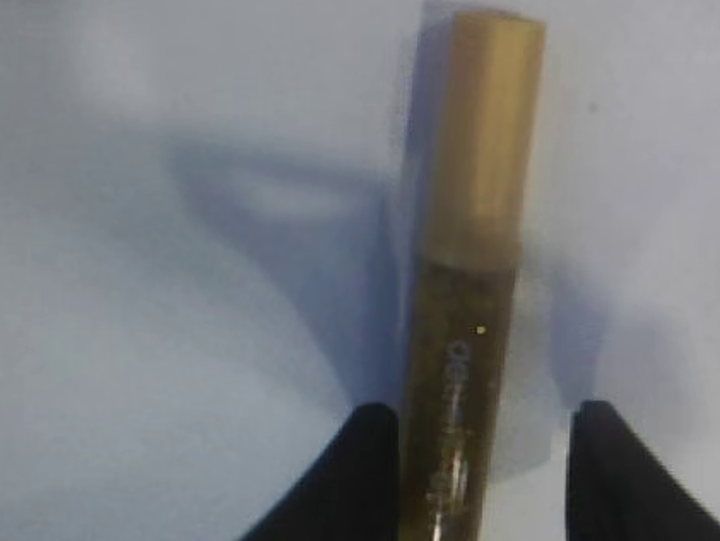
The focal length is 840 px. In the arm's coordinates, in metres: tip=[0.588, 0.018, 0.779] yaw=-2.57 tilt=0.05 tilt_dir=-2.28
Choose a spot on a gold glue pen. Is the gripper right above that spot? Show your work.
Gold glue pen: pixel (466, 374)
Spot straight below the gripper: (487, 489)
Gap right in the image ≈ -0.003 m
Gap up in the image ≈ 0.017 m
Image right, in the arm's axes = (cos(yaw), sin(yaw)) = (cos(-2.57), sin(-2.57)) = (-0.841, -0.541)
Image up, in the arm's axes = (-sin(yaw), cos(yaw)) = (0.541, -0.841)
Move = gap right × image right + gap up × image up = -0.003 × (-0.841, -0.541) + 0.017 × (0.541, -0.841) = (0.012, -0.013) m
Target = tip + move = (0.588, 0.018) + (0.012, -0.013) = (0.600, 0.005) m
Length of the move = √(0.012² + (-0.013)²) = 0.018 m
Lined up (within 0.02 m)? 0.018 < 0.02, so yes
